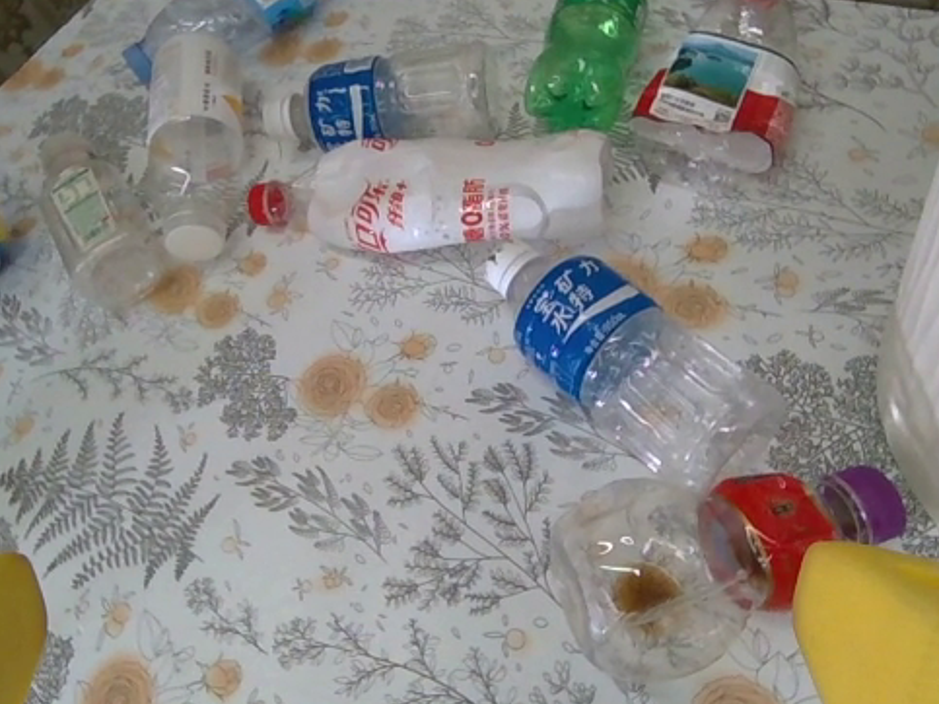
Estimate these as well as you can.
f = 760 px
Does the red-labelled bottle at (761, 522) miss out on being the less distant of it and the green bottle at (574, 88) from the lens?
=> no
For which would a laser rangefinder at the camera measure a shorter light flight time: the green bottle at (574, 88) or the red-labelled bottle at (761, 522)?
=> the red-labelled bottle
To help a person at the camera spot the white bottle at (380, 195), should I tell them it's left or right of the red-labelled bottle at (761, 522)?
=> left
Working rightmost-first in the camera view, which should be grasped before the other, the blue-labelled bottle at (658, 389) or the white bottle at (380, 195)?
=> the blue-labelled bottle
If the arm adds an item to the left end of the row formed by the red-labelled bottle at (761, 522) and the green bottle at (574, 88), which one does it go next to, the green bottle at (574, 88) or the red-labelled bottle at (761, 522)?
=> the green bottle
Which direction, right or left, do you sweep the blue-labelled bottle at (658, 389) to get it closer to the gripper, as the camera sees it?
=> left
